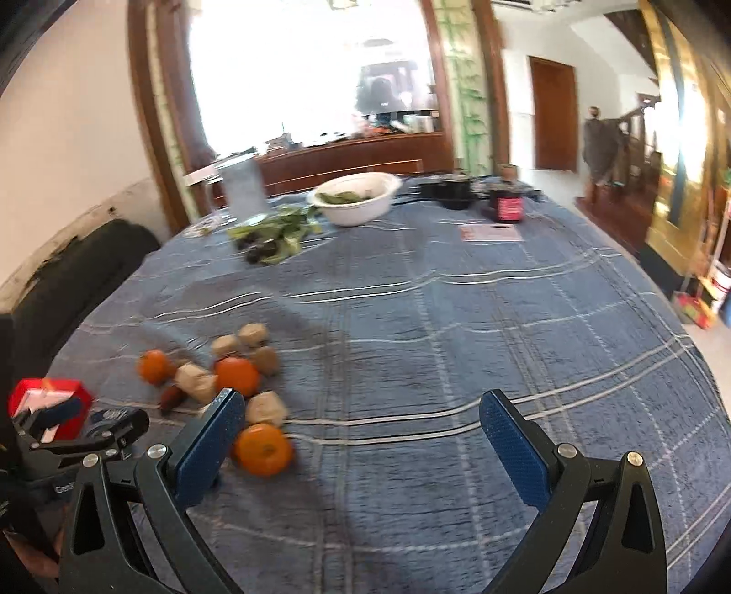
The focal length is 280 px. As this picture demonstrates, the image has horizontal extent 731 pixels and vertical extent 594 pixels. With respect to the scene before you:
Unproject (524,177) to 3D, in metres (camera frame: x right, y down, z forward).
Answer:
(2.226, -1.816, 3.092)

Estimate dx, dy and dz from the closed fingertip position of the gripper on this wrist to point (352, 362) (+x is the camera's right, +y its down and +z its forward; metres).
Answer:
(-0.009, 0.004, 0.083)

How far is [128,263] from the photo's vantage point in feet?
3.104

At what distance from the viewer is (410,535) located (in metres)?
0.108

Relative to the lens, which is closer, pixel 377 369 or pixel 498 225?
pixel 377 369

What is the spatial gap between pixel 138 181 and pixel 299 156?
1100mm

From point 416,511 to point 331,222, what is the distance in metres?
0.404

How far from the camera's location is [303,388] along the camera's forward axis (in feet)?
0.655

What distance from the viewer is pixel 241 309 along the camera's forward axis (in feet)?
0.952

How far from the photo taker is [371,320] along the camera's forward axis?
0.248 m

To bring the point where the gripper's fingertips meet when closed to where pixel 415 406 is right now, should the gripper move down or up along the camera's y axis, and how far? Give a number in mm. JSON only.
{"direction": "down", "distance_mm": 27}

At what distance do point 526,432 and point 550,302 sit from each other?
0.206 m

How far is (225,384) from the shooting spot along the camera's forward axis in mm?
185

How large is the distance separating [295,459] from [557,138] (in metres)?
5.176

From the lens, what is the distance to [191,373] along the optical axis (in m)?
0.195

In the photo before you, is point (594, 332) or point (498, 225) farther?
point (498, 225)

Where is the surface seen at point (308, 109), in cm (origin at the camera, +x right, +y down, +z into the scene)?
(-24.1, -89.2, 101.1)

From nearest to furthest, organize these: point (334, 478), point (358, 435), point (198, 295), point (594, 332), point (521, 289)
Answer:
point (334, 478) < point (358, 435) < point (594, 332) < point (521, 289) < point (198, 295)

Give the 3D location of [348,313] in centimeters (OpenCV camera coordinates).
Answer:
(-1.3, 0.4, 26.1)

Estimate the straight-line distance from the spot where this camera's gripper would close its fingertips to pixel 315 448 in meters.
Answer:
0.065

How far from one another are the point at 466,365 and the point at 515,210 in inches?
11.63

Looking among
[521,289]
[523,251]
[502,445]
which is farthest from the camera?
[523,251]

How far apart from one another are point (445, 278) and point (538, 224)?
0.684ft

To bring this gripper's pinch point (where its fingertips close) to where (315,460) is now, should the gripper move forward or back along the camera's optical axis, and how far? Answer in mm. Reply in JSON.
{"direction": "forward", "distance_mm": 22}

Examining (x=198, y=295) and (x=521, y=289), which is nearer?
(x=521, y=289)

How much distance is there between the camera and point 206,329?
274mm

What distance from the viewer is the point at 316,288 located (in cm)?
30.2
